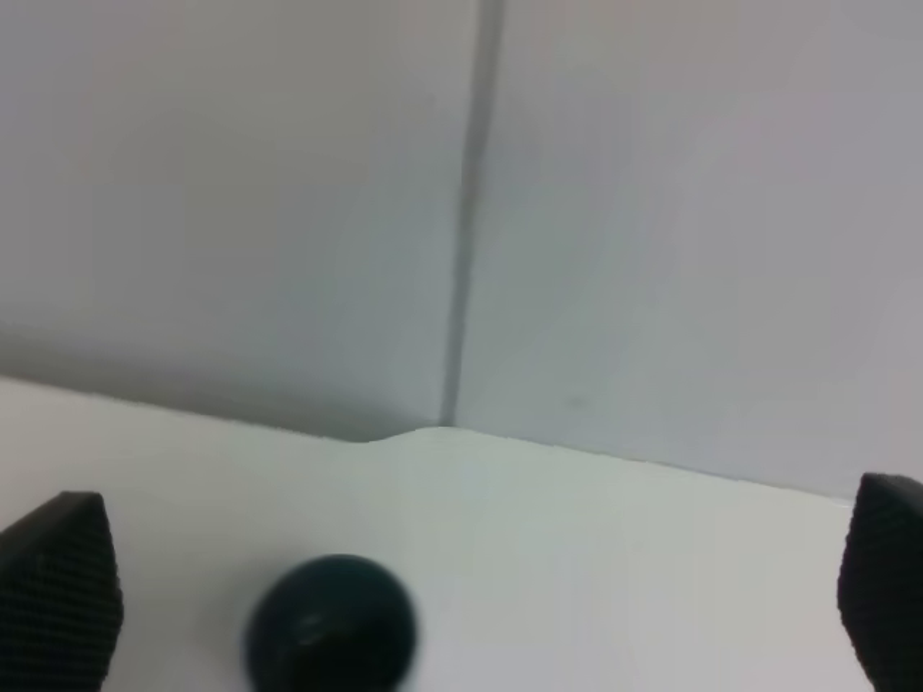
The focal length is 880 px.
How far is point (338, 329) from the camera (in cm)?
50.0
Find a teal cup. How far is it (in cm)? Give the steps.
Location: (330, 630)
Endpoints: (248, 623), (416, 623)
Span in the image = 416 - 248 = 168 px
Physical span ≈ 6.9 cm
Depth = focal length * physical span / span in the image = 880 * 6.9 / 168 = 36.1 cm
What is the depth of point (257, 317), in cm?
50.5
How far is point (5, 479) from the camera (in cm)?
50.2
